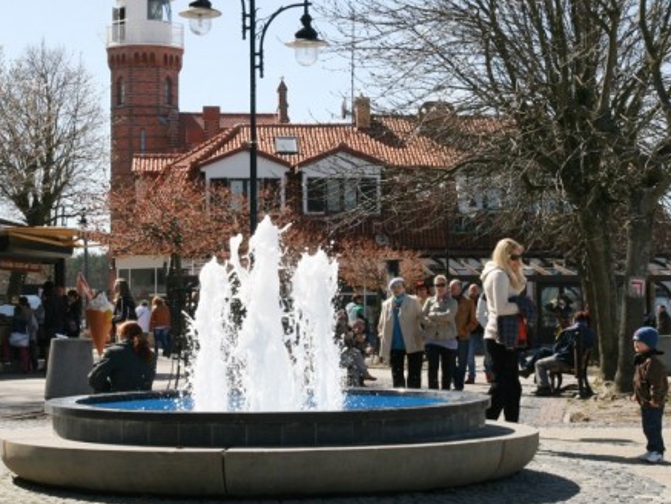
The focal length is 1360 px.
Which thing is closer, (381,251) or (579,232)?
(579,232)

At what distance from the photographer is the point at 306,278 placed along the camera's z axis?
15554 millimetres

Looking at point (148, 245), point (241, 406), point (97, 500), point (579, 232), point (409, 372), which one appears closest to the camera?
point (97, 500)

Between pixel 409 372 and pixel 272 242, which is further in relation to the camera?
pixel 409 372

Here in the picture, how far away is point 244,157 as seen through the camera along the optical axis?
61299mm

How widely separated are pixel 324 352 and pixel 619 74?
29.1 ft

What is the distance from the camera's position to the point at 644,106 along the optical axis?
22179 mm

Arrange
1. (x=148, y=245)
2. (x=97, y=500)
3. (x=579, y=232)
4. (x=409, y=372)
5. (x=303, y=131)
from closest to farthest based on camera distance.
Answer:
(x=97, y=500), (x=409, y=372), (x=579, y=232), (x=148, y=245), (x=303, y=131)

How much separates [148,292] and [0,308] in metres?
37.4

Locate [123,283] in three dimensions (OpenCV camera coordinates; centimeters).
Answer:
(-379, 56, 2419)

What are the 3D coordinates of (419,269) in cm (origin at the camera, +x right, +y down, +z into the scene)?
(329, 69, 5298)

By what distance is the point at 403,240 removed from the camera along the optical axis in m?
60.2

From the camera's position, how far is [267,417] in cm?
953

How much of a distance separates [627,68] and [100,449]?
14.1 meters

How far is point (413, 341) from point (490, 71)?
15.5 feet

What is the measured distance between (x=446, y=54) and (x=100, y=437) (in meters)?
12.0

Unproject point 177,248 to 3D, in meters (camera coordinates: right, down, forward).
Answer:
(-5.76, -0.14, 49.34)

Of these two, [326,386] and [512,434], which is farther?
[326,386]

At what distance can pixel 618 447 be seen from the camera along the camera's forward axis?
42.8ft

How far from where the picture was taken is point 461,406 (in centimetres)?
1056

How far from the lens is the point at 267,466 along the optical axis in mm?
9189

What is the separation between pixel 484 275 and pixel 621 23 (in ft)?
27.2

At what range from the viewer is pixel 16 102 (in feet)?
178
